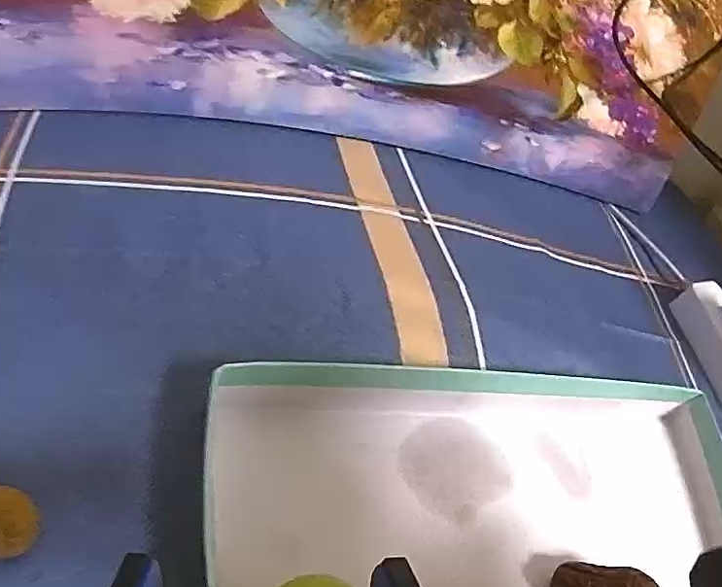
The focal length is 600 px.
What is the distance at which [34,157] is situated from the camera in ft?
0.940

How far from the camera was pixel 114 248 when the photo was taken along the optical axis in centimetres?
26.3

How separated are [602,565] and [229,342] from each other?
207 mm

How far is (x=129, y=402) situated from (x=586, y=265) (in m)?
0.321

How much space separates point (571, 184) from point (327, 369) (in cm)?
31.9

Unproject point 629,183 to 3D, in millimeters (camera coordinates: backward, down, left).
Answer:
(-472, -102, -231)

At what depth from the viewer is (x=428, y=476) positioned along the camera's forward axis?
24.7 centimetres

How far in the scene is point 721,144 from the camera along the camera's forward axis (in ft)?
1.850

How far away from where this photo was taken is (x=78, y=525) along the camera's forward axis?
0.182m

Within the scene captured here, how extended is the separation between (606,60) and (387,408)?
31.6 centimetres

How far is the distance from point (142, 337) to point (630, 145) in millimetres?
404

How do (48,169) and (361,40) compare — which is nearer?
(48,169)

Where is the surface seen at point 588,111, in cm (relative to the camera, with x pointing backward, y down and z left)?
(-41.9, -14.3, -17.5)

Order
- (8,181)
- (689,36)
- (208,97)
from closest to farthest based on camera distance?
(8,181)
(208,97)
(689,36)

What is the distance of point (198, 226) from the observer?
0.951ft

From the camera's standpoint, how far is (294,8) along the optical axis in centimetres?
32.6

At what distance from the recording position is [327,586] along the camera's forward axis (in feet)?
0.551

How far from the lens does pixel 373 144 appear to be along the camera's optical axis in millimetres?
402

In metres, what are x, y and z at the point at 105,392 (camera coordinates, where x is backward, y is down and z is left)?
(-0.217, 0.037, 0.101)

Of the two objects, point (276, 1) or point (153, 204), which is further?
point (276, 1)

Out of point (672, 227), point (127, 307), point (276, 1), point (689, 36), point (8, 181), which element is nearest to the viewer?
point (127, 307)

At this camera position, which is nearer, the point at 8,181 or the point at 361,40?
the point at 8,181

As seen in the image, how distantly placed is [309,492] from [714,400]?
32.7 cm
